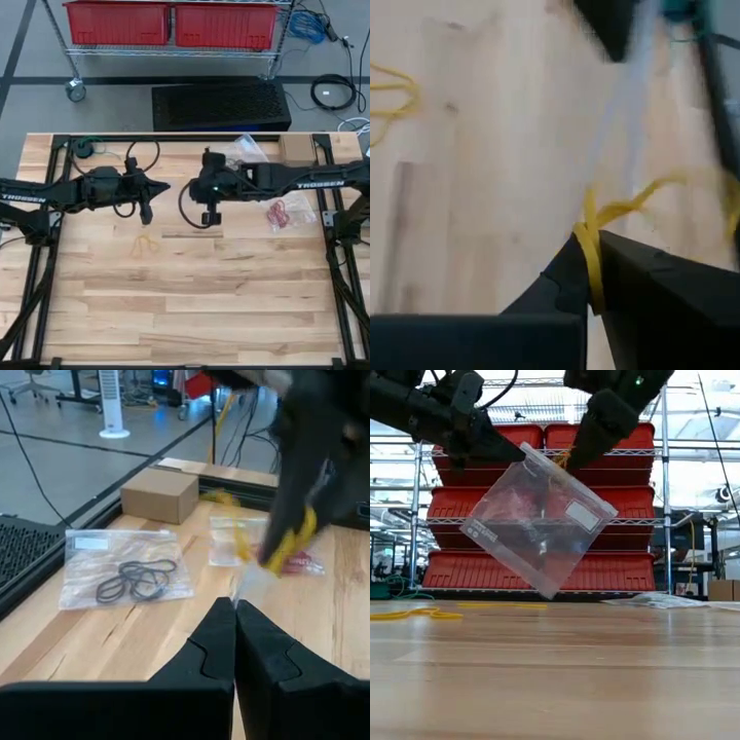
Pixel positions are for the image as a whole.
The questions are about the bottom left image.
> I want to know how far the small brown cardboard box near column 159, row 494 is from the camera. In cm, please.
54.9 cm.
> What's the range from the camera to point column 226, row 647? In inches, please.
2.8 in.
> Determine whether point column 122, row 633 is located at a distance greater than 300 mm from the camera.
Yes.
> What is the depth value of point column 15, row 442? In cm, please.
331.2 cm.
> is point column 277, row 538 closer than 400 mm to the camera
Yes.
